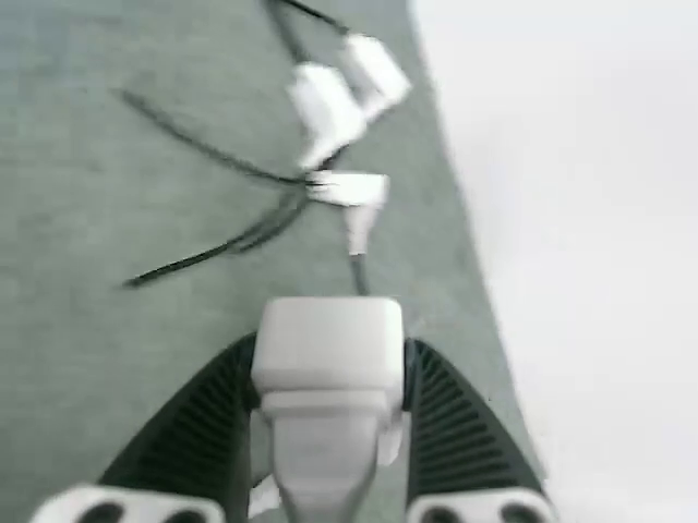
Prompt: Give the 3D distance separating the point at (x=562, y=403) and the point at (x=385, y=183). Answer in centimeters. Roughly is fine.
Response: 31 cm

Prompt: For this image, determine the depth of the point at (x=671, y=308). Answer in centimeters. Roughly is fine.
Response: 39 cm

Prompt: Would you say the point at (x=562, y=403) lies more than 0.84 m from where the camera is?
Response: no

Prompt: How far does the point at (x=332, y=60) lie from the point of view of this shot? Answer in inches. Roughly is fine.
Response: 14 in

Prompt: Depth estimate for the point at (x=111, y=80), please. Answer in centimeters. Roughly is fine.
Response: 25 cm

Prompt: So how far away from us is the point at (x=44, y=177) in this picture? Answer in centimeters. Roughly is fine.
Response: 23 cm

